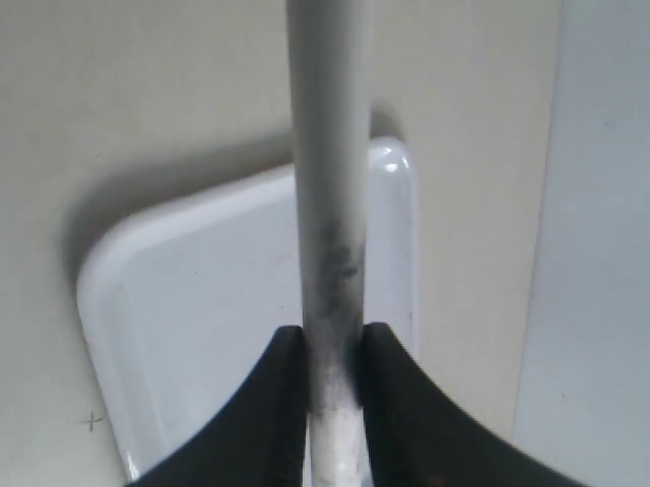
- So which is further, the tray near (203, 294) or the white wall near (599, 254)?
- The more distant is the white wall.
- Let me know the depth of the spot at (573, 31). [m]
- About 0.383 m.
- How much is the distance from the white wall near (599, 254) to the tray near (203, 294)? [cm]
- The distance is about 33.1 cm.
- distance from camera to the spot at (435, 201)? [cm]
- I'd estimate 33.8 cm.
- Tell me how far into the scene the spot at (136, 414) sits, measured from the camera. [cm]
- The spot at (136, 414) sits about 22.3 cm away.
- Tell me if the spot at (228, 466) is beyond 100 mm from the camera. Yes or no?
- No.
